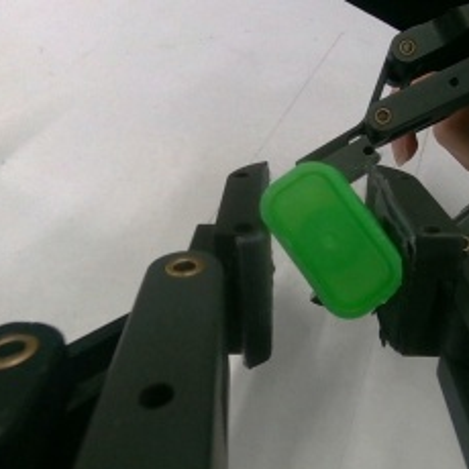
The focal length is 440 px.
What is the maximum extent of the small bright green rounded block in m?
Approx. 0.031 meters.
What gripper opening do I need for the small bright green rounded block in m?
Approx. 0.017 meters.
